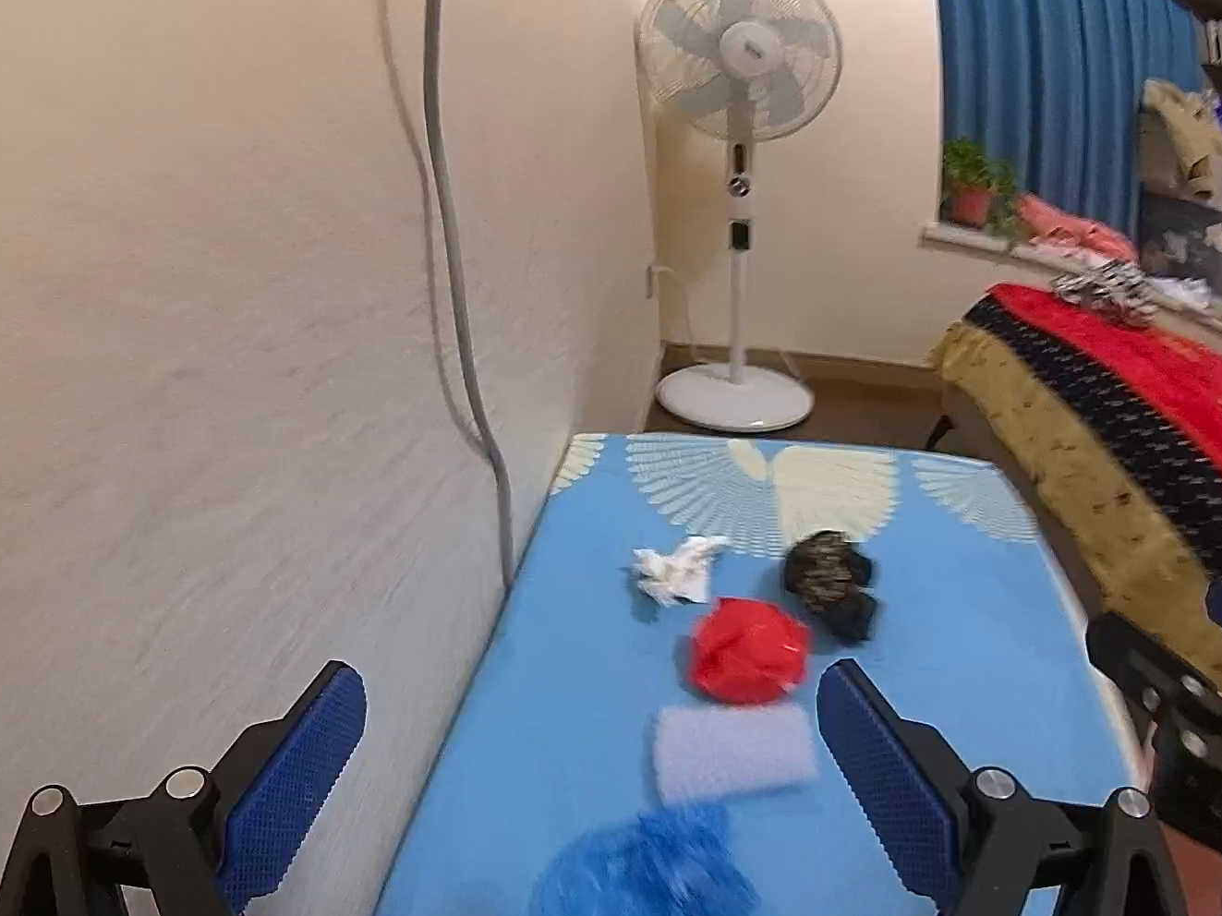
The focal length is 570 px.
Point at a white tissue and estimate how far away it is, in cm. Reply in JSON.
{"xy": [677, 570], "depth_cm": 40.3}
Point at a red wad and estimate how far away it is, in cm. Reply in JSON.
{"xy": [746, 651], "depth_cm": 33.2}
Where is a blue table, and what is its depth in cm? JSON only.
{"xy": [945, 642], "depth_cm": 34.4}
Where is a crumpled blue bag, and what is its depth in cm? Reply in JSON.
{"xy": [640, 896], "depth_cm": 22.3}
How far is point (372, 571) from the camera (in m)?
0.242
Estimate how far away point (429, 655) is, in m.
0.303
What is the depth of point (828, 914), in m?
0.209
